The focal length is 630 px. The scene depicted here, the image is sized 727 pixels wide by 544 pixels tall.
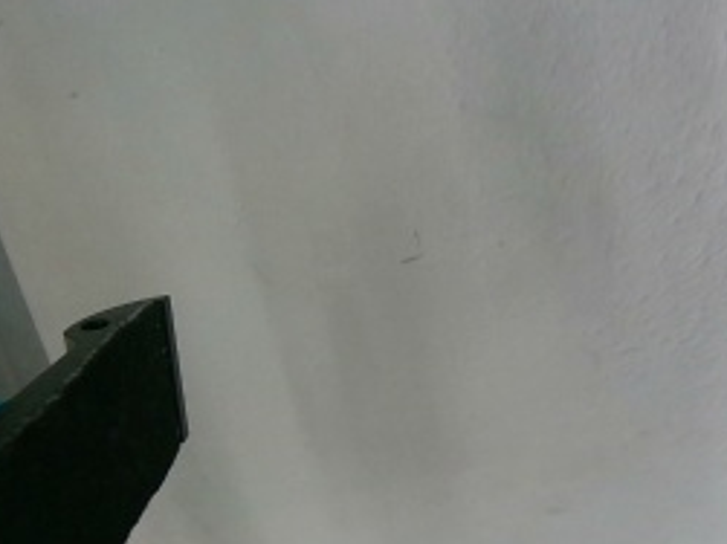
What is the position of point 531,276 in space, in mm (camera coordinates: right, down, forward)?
(41, 1, 151)

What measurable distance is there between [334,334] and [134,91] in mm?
72

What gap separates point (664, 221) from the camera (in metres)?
0.147

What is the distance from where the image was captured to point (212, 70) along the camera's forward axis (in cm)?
14.5

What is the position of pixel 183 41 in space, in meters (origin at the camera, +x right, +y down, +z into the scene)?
(-0.039, -0.051, 0.144)

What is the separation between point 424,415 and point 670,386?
0.064m

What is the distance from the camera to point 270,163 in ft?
0.488

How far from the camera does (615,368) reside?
6.10 inches

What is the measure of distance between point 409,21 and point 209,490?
0.127 metres

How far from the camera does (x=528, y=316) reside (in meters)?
0.153

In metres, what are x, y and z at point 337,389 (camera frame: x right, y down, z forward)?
(-0.006, 0.030, 0.159)

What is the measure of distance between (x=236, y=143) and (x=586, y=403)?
4.24 inches

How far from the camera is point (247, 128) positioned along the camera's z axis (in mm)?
147

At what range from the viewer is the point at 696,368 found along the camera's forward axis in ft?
0.506

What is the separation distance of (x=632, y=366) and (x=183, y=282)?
4.47 inches

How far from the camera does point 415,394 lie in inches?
6.25

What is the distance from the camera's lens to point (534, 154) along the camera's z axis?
14.5 cm
